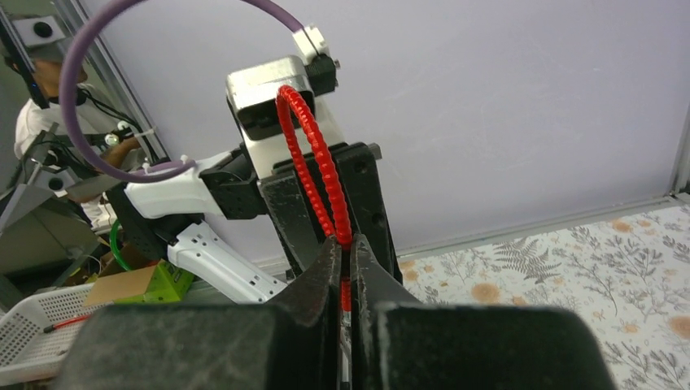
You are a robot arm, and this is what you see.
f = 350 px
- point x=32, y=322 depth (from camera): 1.028 meters
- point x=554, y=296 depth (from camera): 0.573 meters
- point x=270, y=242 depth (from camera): 0.834 meters
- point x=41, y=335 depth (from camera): 1.031 meters
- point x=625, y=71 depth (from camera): 0.624 meters
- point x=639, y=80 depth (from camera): 0.633 meters
